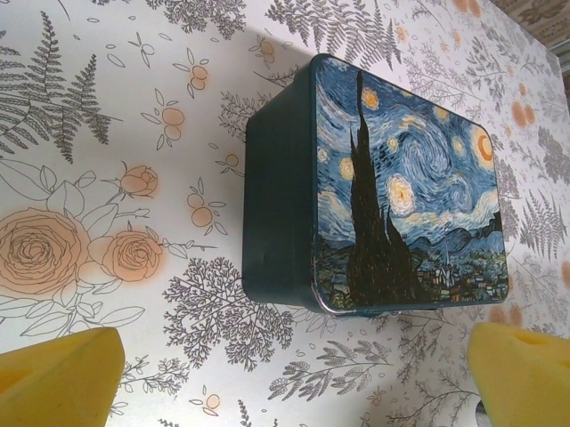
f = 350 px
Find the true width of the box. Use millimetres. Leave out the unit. 129
